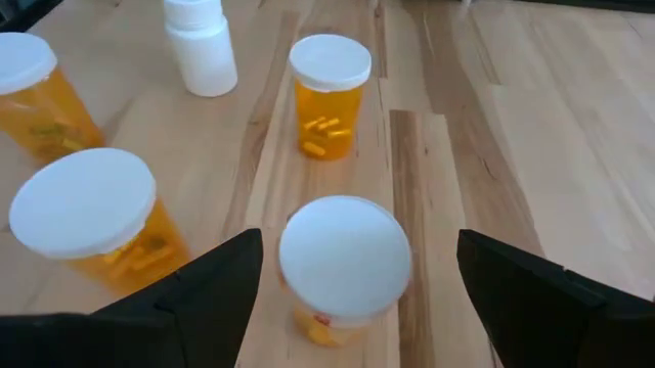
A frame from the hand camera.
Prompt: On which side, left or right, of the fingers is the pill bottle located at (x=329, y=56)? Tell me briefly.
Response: Left, no doubt.

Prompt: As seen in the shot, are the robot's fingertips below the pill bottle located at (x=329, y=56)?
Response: Yes.

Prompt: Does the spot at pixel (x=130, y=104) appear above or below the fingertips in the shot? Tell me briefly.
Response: The spot at pixel (x=130, y=104) appears above the fingertips in the shot.

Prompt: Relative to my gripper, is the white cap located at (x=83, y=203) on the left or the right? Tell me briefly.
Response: Going by the photo, left.

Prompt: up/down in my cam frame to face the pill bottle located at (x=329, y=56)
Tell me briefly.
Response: Shift up.

